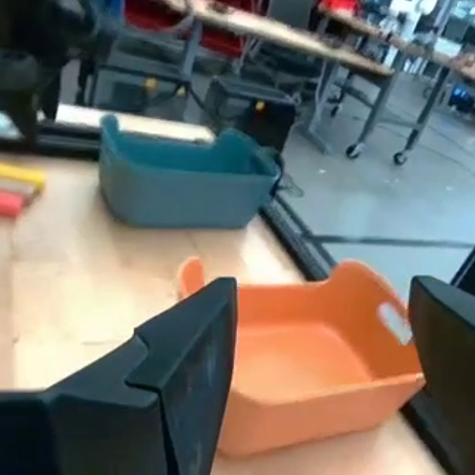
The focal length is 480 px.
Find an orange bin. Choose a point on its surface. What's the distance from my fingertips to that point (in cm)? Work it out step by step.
Where the fingertips would meet: pixel (324, 293), depth ~ 10.9 cm
Orange bin: pixel (305, 336), depth ~ 45.9 cm
Ahead = object depth - fingertip depth = 45.9 - 10.9 = 35.0 cm
Right of the fingertips ~ 1.6 cm
Down from the fingertips ~ 10.0 cm
Distance = sqrt(ahead**2 + right**2 + down**2) = sqrt(35.0**2 + 1.6**2 + 10.0**2) = 36.4 cm
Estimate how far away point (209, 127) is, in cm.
263.9
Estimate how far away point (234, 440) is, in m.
0.313
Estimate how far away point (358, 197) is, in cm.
318.9
